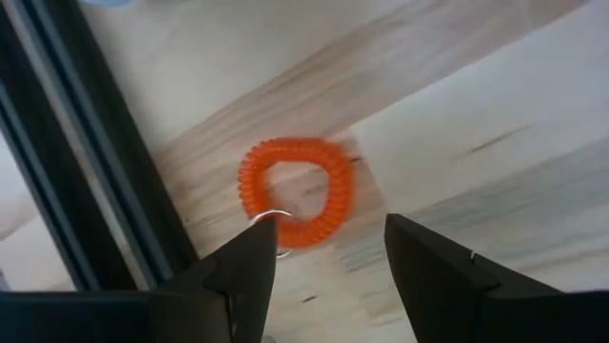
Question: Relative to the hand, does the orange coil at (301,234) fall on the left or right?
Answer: left

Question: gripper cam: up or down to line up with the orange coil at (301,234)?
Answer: down

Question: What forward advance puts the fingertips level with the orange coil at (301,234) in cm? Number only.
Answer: 2.5

